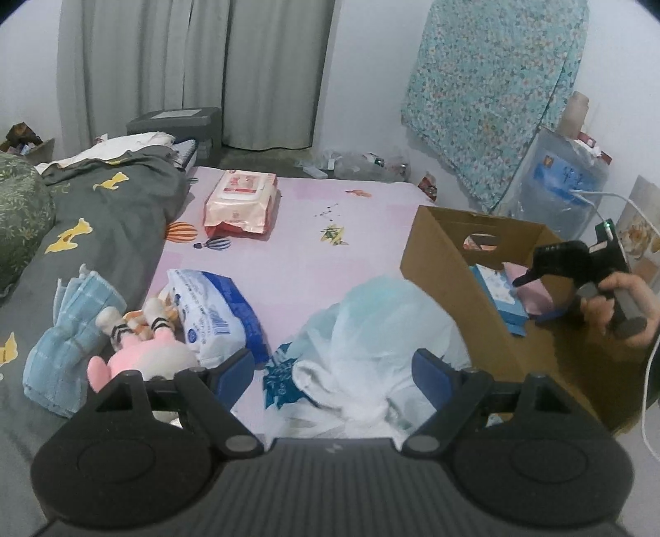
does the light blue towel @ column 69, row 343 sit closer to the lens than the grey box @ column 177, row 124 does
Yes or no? Yes
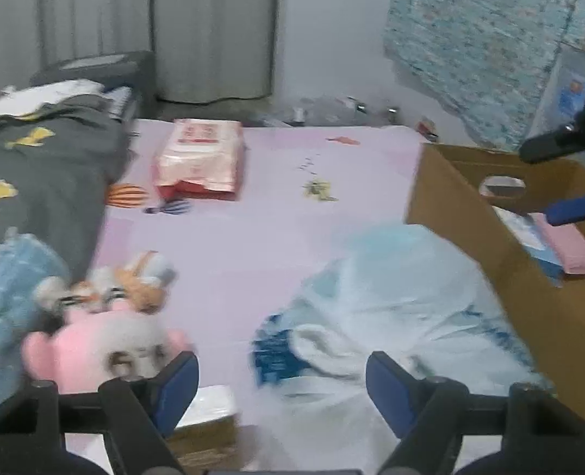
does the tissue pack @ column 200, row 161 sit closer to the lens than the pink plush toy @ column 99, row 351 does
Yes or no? No
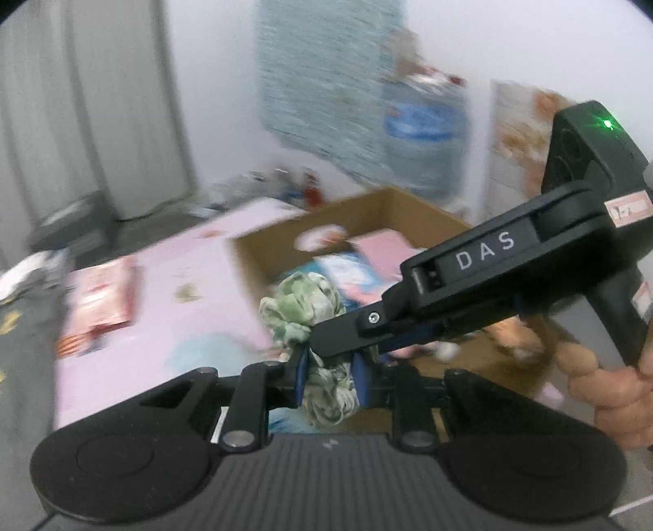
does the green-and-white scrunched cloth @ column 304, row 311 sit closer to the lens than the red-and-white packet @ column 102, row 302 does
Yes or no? Yes
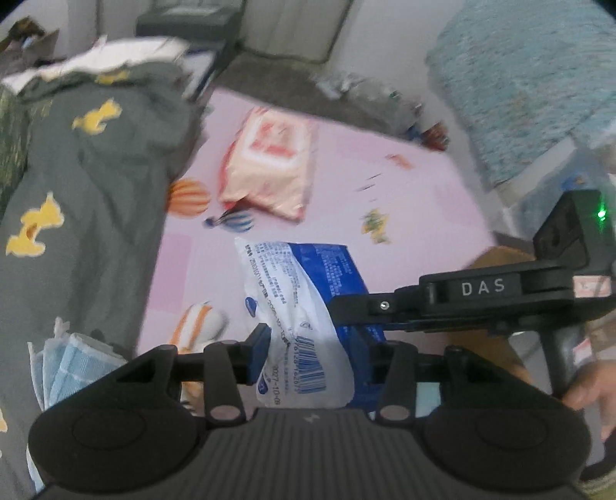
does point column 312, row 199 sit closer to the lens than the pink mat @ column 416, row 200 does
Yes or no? Yes
